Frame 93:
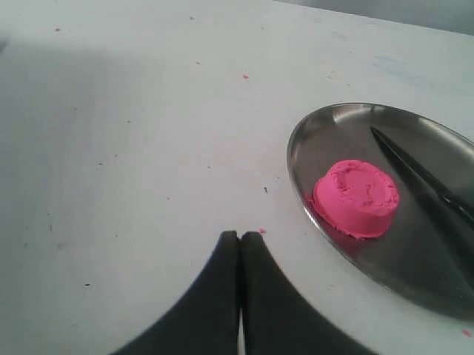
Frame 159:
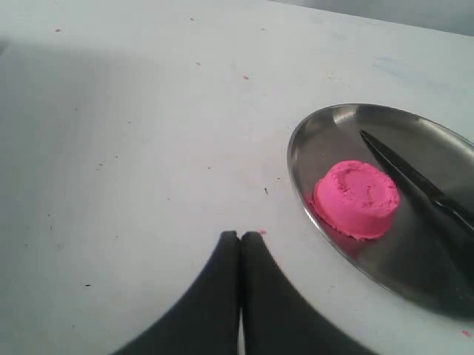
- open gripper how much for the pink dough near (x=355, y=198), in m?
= 0.070
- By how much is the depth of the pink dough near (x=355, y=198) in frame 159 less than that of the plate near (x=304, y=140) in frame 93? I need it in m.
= 0.081
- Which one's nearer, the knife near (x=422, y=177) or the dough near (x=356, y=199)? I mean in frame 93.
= dough
